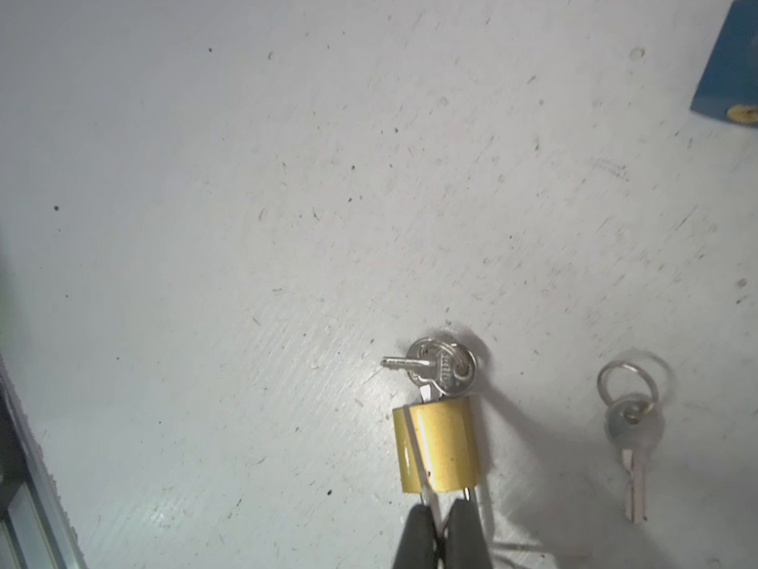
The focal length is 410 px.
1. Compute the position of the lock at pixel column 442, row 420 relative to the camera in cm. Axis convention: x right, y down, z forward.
(0.3, 3.3, 12.2)
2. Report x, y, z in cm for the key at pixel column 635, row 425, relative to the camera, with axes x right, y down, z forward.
(5.4, 3.1, 11.0)
